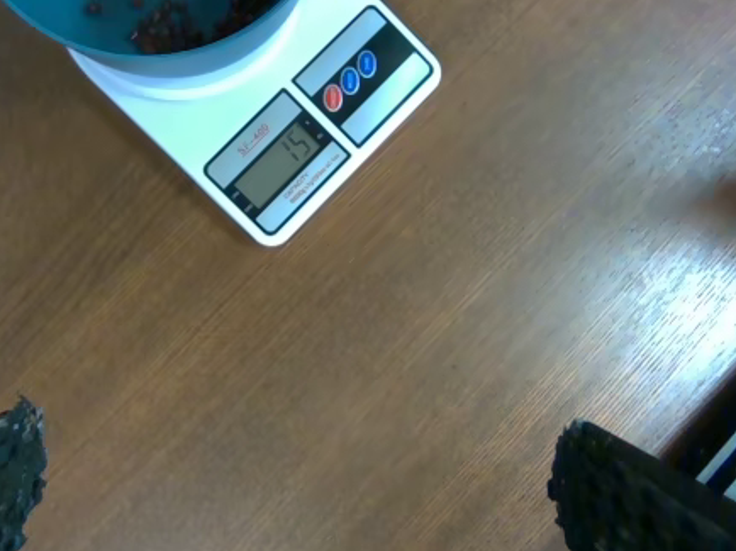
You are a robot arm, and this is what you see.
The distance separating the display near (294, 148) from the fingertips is 24.2 centimeters.
